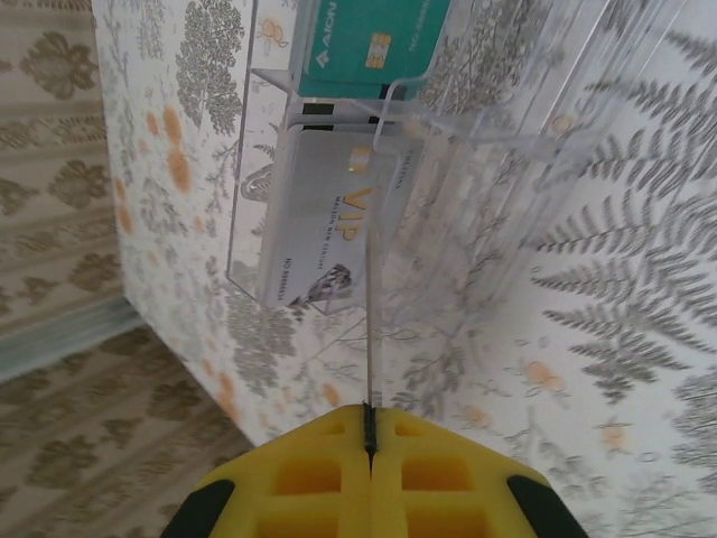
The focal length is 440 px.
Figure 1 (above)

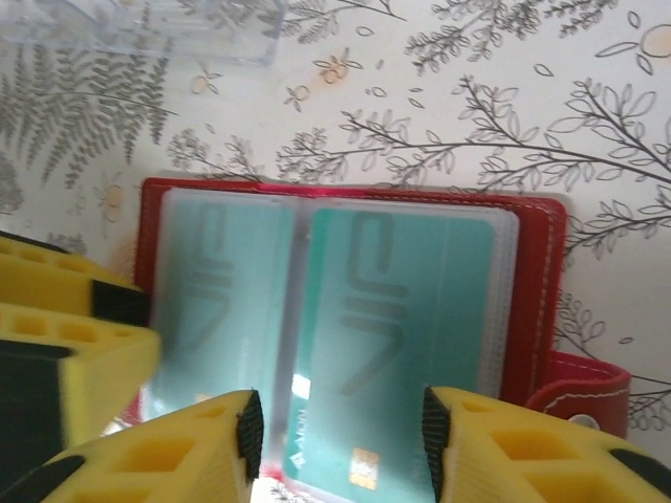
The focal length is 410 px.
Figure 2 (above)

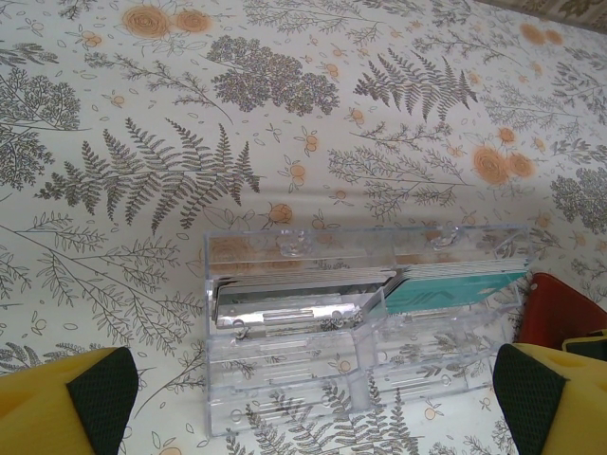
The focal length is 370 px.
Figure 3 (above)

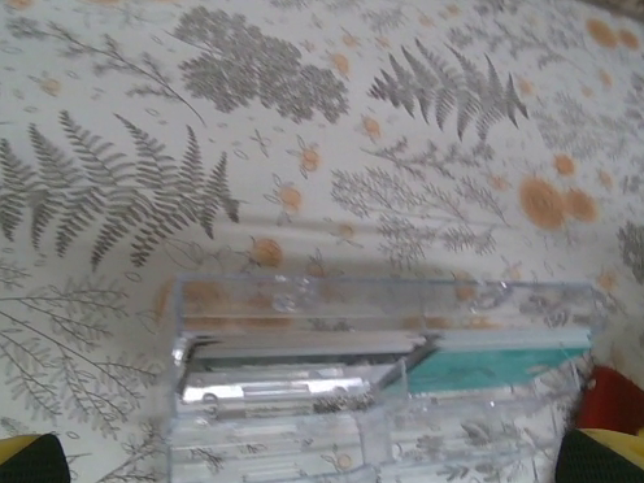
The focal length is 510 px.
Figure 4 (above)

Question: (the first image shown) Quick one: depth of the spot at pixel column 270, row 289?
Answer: 196mm

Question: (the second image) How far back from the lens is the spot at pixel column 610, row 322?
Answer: 107mm

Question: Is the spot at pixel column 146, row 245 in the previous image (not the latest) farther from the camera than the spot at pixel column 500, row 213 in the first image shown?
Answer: yes

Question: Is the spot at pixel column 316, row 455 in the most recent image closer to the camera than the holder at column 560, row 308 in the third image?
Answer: yes

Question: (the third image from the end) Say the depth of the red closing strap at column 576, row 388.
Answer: 98mm

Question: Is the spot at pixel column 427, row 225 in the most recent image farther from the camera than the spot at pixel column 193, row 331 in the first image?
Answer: no

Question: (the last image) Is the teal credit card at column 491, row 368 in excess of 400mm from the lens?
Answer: no

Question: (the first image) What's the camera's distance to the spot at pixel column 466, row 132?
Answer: 213mm

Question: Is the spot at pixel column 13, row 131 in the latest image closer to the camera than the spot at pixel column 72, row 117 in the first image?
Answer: yes

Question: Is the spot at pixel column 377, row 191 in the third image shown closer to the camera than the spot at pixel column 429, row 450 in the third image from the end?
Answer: no

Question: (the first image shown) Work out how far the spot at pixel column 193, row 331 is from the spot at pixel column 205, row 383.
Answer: 75mm

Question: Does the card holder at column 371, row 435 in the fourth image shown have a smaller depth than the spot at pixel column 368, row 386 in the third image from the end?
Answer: no

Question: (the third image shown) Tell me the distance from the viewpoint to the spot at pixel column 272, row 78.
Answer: 351mm

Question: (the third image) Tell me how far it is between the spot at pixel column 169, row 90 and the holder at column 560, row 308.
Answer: 394mm

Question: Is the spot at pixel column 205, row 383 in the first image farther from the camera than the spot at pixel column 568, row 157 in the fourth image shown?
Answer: yes

